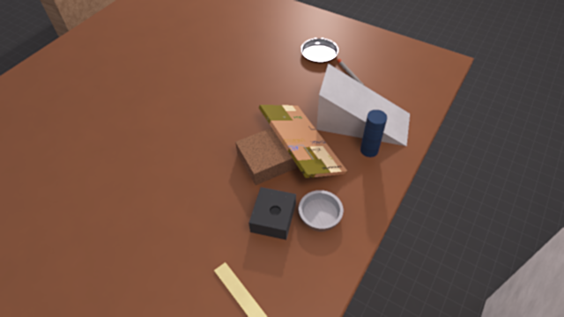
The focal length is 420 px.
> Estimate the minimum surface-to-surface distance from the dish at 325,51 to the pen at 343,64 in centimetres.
0.6
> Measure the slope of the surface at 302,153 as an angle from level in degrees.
27
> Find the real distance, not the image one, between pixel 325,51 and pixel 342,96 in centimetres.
21.0
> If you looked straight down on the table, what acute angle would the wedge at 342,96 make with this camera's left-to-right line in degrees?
15
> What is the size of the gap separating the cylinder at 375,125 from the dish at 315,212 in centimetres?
10.6
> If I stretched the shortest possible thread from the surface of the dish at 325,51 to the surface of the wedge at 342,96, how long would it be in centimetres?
9.6
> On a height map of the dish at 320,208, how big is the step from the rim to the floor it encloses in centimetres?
1.3
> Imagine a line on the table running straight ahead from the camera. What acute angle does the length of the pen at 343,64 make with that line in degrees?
26
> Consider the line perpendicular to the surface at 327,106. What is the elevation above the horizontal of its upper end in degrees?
1
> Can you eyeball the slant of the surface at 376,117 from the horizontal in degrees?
0
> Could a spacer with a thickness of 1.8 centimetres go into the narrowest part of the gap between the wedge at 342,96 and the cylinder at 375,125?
no
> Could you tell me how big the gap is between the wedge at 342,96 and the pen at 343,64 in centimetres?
3.7
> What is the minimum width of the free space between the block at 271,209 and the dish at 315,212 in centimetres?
0.7
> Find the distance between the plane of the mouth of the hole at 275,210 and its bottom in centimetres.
0.6
